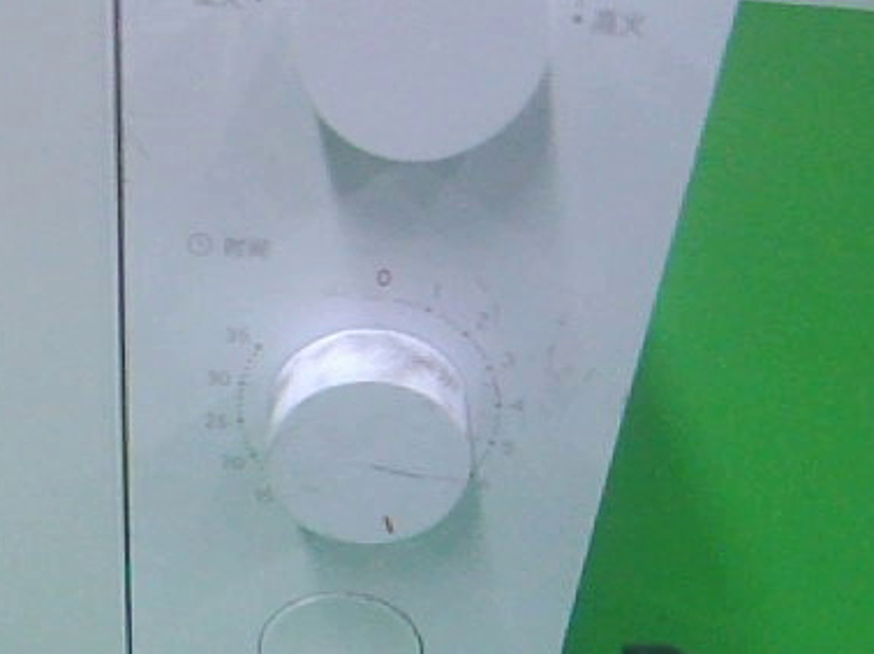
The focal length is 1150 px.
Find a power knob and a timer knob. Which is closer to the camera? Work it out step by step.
Power knob: at (431, 28), depth ≈ 16.1 cm
Timer knob: at (368, 454), depth ≈ 20.1 cm
Depths: 16.1 < 20.1
Answer: power knob
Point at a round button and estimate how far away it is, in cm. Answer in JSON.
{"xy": [345, 652], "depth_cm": 24.8}
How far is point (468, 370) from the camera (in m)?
0.209
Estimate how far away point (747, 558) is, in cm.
35.5
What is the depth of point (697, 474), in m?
0.391
